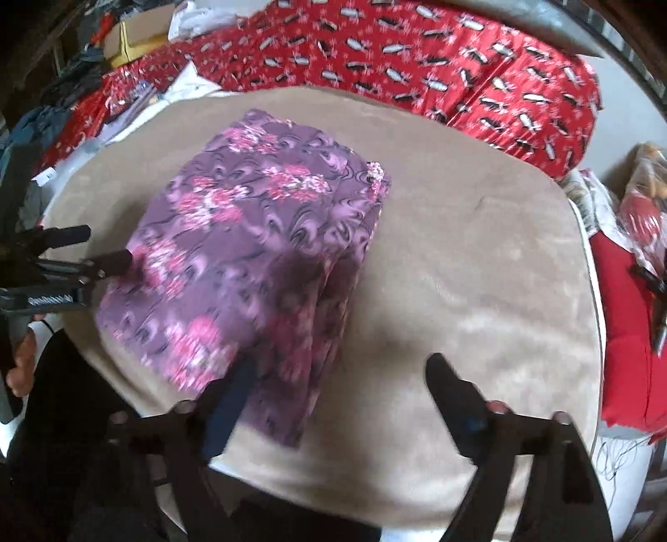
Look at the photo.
**Question:** How far are the point at (x=497, y=233) and the point at (x=194, y=119) from each other in cm? Reply in plain English.
**Answer:** The point at (x=194, y=119) lies at a distance from the point at (x=497, y=233) of about 50.5 cm.

**Question:** How far are the point at (x=235, y=171) and the point at (x=502, y=224) from each other in cm? Reply in plain English.
**Answer:** The point at (x=502, y=224) lies at a distance from the point at (x=235, y=171) of about 30.2 cm.

**Question:** How far are the point at (x=289, y=97) and the point at (x=179, y=127) from each other in cm? Reply in plain English.
**Answer:** The point at (x=179, y=127) lies at a distance from the point at (x=289, y=97) of about 20.6 cm.

**Question:** how far away is the point at (x=179, y=127) from the camera in this shot
Answer in cm. Reply in plain English.
**Answer:** Along the camera's viewing axis, the point at (x=179, y=127) is 32.3 cm out.

